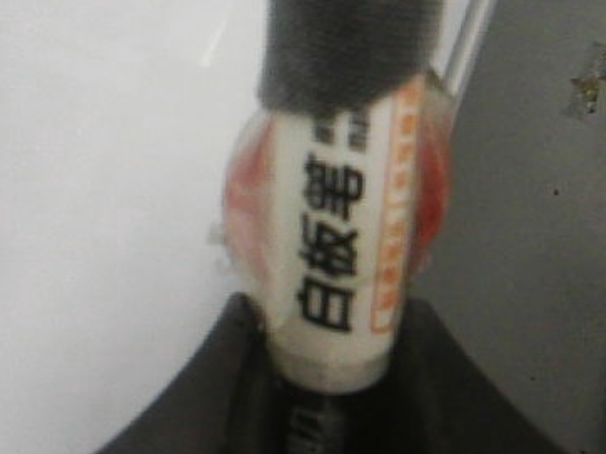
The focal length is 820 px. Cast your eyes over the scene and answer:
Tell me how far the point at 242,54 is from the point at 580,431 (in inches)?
31.00

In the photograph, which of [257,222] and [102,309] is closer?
[257,222]

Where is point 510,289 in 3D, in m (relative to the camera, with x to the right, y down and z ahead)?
(0.246, 0.074, 0.975)

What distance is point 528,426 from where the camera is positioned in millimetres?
89

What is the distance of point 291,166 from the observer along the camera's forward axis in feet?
0.306

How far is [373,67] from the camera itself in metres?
0.085

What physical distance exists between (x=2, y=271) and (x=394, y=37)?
20.9 centimetres

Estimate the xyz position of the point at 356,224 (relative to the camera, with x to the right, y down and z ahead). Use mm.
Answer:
(6, 0, 95)

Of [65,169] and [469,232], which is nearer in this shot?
[65,169]

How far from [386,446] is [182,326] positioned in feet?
0.702

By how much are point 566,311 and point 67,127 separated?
804 millimetres

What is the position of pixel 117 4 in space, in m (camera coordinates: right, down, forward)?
(-0.059, -0.072, 0.263)

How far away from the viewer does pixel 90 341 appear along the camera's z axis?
0.290 meters

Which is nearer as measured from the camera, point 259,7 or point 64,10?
point 64,10

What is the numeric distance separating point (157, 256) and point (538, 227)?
2.458 feet

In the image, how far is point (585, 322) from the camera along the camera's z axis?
953mm

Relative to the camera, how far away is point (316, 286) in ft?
0.326

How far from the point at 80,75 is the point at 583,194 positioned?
80.6cm

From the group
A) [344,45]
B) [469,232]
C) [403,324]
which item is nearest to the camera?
[344,45]

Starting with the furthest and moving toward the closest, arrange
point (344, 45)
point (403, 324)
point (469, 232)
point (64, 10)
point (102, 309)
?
1. point (469, 232)
2. point (102, 309)
3. point (64, 10)
4. point (403, 324)
5. point (344, 45)

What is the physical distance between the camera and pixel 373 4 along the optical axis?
81 millimetres

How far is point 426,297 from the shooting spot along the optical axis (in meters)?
0.999

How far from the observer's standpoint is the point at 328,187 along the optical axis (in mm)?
93
